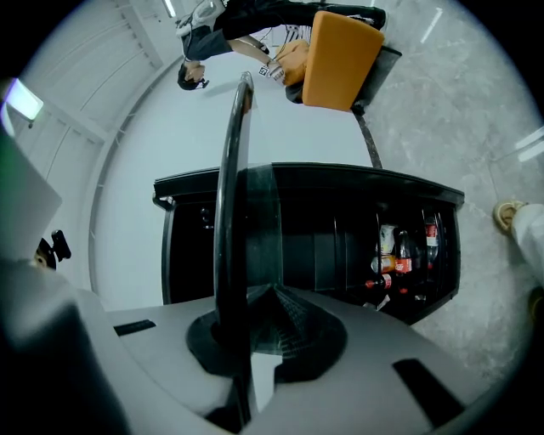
<question>Which is closer: the fridge located at (339,239), the point at (184,146)?
a. the point at (184,146)
b. the fridge located at (339,239)</question>
<answer>b. the fridge located at (339,239)</answer>
<question>Report the depth value at the point at (375,273).
a. 97 millimetres
b. 195 millimetres
c. 392 millimetres
d. 48 millimetres</question>
<answer>c. 392 millimetres</answer>
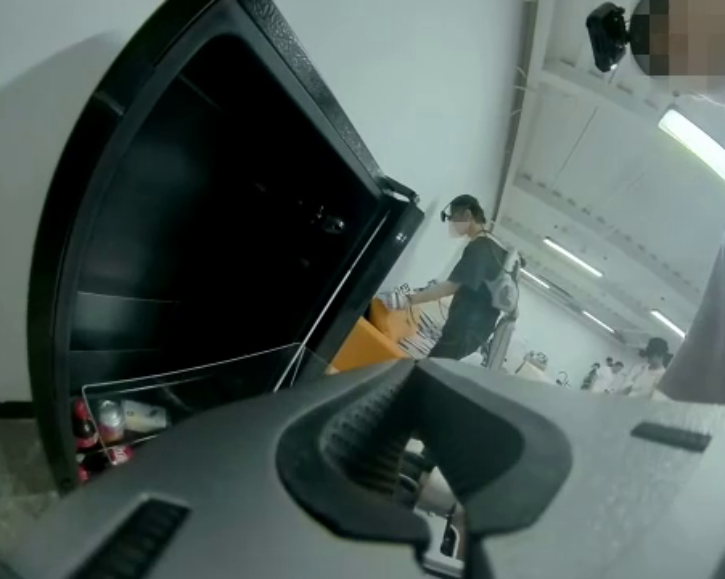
<question>Which is closer: the point at (558,227), the fridge located at (192,254)?
a. the point at (558,227)
b. the fridge located at (192,254)</question>
<answer>b. the fridge located at (192,254)</answer>
<question>Report the depth value at the point at (627,225).
a. 1766 millimetres
b. 3193 millimetres</question>
<answer>a. 1766 millimetres</answer>
